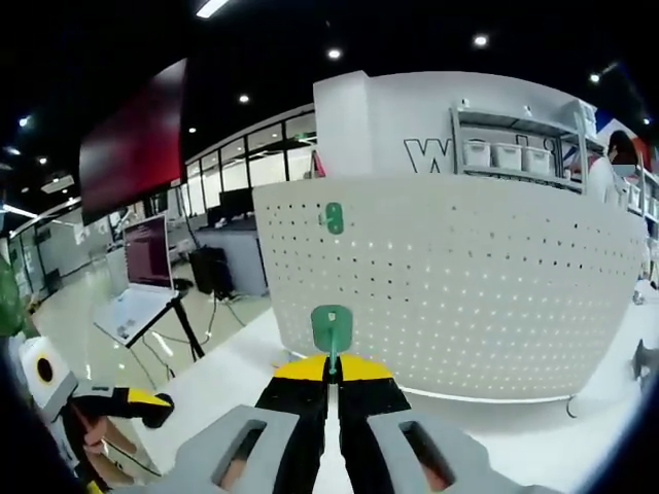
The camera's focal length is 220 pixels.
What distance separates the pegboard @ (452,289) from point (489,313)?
around 68 millimetres
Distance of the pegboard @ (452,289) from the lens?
around 248 millimetres
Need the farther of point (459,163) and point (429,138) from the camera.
point (429,138)
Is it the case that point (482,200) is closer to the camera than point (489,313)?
yep
